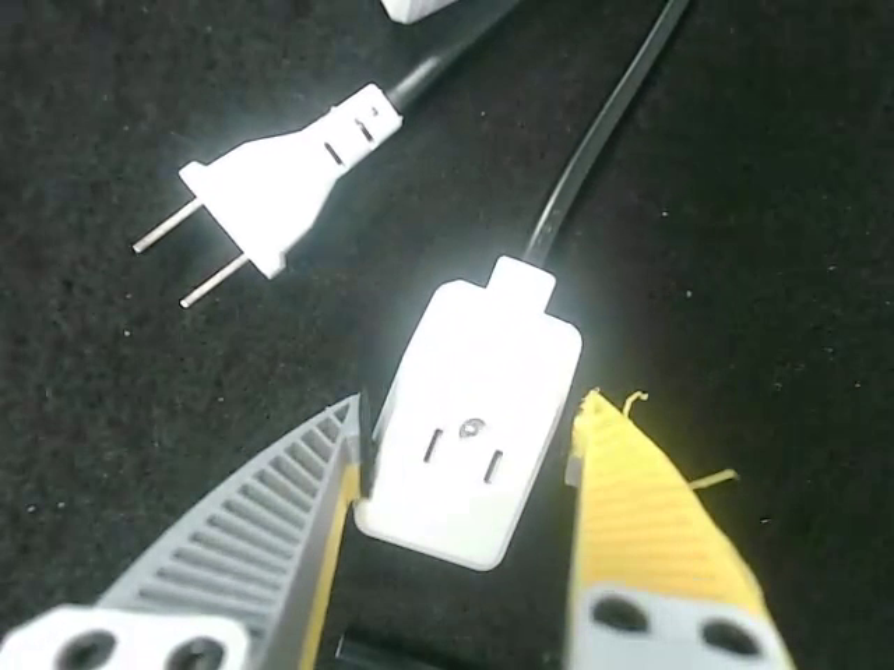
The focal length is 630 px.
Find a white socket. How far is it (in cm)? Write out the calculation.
Location: (482, 351)
Opposite edges: (418, 550), (529, 263)
Span in the image = √((529 − 418)² + (550 − 263)²) = 308 px
Physical span ≈ 5.9 cm
Depth = focal length × physical span ÷ span in the image = 630 × 5.9 ÷ 308 = 12.1 cm
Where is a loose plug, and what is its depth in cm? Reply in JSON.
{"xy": [281, 173], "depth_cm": 11.8}
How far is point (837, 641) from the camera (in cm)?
15.3
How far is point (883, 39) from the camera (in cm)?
13.9
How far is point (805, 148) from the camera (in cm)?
14.0
